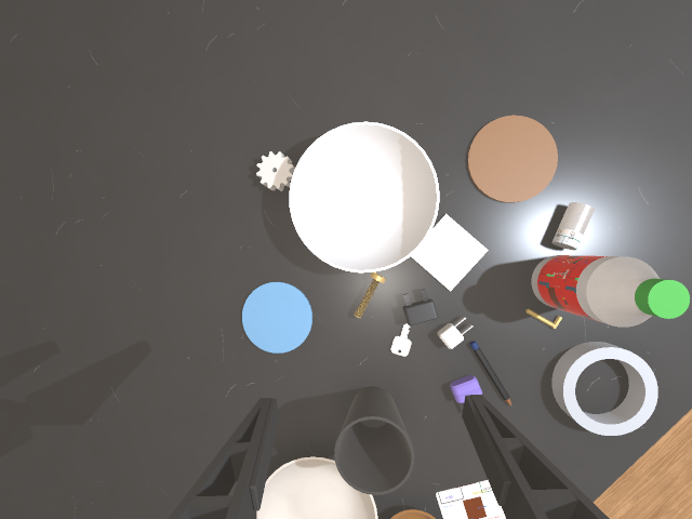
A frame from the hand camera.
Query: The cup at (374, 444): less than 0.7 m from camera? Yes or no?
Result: yes
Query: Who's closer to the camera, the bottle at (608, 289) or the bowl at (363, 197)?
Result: the bottle
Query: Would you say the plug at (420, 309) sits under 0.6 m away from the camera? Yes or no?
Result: yes
